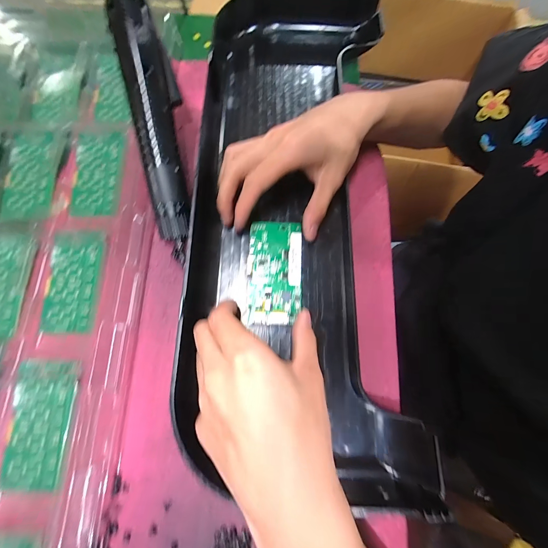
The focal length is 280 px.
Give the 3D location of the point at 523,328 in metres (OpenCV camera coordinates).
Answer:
(0.266, 0.058, 0.299)

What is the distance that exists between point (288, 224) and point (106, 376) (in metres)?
0.205

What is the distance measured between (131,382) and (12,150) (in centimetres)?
27.3

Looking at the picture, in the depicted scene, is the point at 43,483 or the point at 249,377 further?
the point at 43,483

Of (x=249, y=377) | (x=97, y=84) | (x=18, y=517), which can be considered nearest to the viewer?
(x=249, y=377)

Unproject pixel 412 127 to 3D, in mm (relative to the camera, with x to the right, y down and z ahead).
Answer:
(150, -158, 303)

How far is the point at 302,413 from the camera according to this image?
16.3 cm

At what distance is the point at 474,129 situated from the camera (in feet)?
0.950

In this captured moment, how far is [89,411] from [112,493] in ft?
0.204

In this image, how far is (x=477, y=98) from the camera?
0.910 ft

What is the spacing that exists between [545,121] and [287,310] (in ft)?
0.865

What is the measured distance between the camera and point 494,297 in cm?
31.7

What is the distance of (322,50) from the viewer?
358 millimetres

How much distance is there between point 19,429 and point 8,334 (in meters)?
0.078

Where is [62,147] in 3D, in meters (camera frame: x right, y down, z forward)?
(-0.220, -0.131, 0.292)

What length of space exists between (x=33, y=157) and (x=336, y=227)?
12.58 inches

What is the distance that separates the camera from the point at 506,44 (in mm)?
282

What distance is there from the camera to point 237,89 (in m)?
0.323

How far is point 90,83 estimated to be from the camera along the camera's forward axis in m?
0.316

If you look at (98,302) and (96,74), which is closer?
(98,302)

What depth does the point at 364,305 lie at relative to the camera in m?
0.260

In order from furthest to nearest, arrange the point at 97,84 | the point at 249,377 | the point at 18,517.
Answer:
1. the point at 97,84
2. the point at 18,517
3. the point at 249,377
